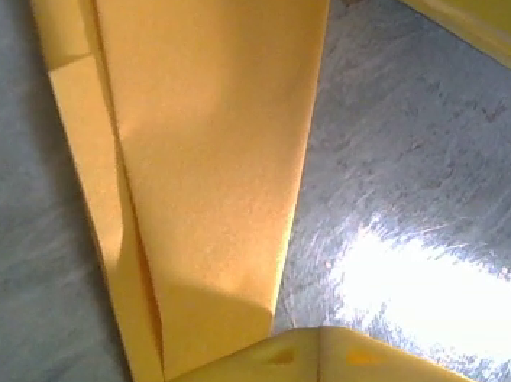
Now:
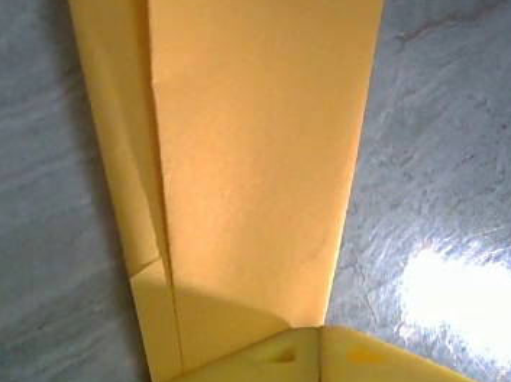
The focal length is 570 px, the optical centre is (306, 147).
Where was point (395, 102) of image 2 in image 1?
[333, 76]
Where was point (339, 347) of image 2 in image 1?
on the gripper
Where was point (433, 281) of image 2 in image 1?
[365, 283]
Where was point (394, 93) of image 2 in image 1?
[331, 65]
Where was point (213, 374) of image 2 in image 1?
on the gripper
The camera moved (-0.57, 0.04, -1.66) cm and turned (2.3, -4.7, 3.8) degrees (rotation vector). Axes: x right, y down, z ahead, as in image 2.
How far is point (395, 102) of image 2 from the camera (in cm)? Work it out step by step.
Same point in image 1: (333, 76)
Lens distortion: small
With the camera's turn undone = (333, 76) rotated by (-2.3, 4.7, -3.8) degrees = (376, 96)
Disparity in x = 376 - 395 = -19 px
Pixels from centre = 376 - 306 = 70 px
Depth = (focal length * move right - pixels from centre * move ahead) / disparity = (570 * (-0.57) - 70 * (-1.66)) / (-19) = (-324.9 - (-116.2)) / (-19) = -208.7 / (-19) = 11.0 cm
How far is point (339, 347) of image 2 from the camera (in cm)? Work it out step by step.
Same point in image 1: it moves with the camera, so can't triangulate
Depth ~ 8.1 cm
